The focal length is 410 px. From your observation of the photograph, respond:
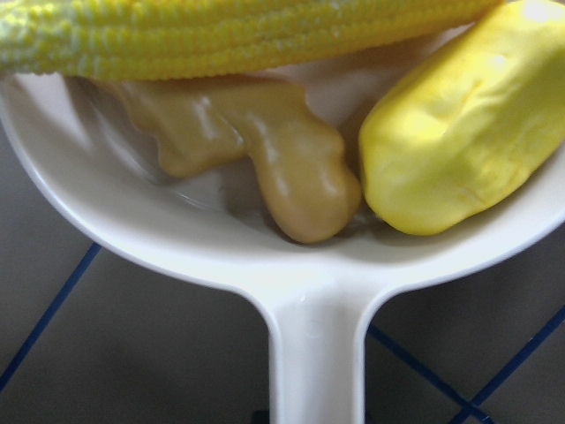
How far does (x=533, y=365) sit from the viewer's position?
398 mm

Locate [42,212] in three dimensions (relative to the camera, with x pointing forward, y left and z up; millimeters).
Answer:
(439, 257, 1)

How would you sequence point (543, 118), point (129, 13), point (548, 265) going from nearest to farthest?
point (129, 13)
point (543, 118)
point (548, 265)

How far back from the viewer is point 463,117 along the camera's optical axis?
0.472 ft

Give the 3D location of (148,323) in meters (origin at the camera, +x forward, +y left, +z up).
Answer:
(0.439, 0.143, -0.118)

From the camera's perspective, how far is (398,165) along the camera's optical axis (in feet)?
0.50

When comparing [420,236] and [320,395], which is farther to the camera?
[420,236]

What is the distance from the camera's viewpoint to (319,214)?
0.550 feet

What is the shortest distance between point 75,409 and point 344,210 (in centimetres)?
45.3

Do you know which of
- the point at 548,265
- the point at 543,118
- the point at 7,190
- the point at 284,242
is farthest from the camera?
the point at 7,190

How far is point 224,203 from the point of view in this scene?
19.3 cm

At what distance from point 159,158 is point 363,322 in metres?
0.11

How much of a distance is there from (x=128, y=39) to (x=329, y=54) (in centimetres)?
6.8

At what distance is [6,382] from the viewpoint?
470mm

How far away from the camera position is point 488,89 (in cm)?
14.1

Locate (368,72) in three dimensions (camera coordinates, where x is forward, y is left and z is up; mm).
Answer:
(187, -39, 64)

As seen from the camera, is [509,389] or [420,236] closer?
[420,236]

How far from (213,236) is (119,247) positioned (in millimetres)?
40

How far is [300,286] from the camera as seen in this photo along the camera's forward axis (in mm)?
152

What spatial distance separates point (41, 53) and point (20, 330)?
1.430 feet

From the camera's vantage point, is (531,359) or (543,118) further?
(531,359)

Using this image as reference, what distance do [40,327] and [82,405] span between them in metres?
0.10

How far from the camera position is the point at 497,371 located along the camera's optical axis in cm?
40.4
